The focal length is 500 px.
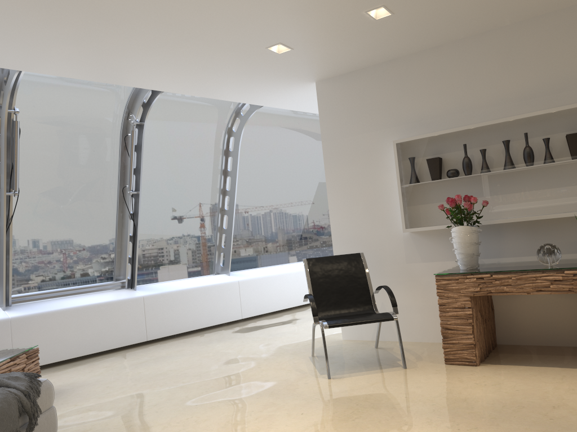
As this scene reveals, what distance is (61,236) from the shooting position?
6.08 m

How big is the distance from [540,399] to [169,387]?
2852 mm

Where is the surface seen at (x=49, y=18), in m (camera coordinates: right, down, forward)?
(-1.70, -1.41, 3.56)

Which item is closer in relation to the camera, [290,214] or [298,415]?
[298,415]

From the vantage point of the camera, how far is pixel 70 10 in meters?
3.48

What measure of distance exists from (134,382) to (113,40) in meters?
2.99

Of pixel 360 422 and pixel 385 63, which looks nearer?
pixel 360 422

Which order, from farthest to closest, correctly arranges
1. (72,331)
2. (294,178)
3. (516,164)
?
1. (294,178)
2. (72,331)
3. (516,164)

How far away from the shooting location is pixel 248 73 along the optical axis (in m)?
5.13

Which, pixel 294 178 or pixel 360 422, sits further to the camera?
pixel 294 178

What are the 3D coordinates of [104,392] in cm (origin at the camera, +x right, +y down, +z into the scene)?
(-159, 153, 433)

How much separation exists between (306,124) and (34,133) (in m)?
4.22

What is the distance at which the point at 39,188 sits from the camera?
19.1 ft

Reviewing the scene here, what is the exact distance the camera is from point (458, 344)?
4067mm

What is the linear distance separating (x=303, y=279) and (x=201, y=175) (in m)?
2.51

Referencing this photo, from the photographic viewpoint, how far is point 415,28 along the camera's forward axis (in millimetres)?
4413

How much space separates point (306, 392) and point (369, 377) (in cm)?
56

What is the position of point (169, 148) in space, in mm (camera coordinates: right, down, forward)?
(-1637, -933, 6863)

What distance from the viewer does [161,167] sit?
6.84 metres

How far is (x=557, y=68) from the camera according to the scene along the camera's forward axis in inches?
170

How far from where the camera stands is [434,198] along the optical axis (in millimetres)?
4759

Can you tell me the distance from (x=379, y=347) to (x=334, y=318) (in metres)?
0.94

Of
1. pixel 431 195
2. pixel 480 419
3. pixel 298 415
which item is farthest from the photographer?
pixel 431 195
